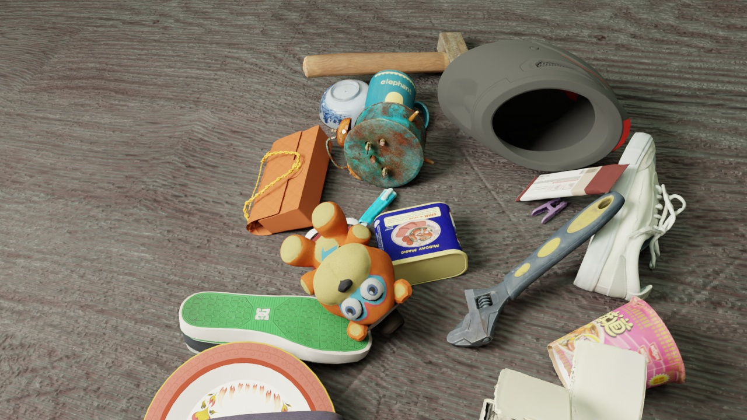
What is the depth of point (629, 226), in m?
0.642
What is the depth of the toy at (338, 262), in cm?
65.7
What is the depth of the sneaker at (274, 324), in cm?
67.5
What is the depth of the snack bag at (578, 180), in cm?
72.1
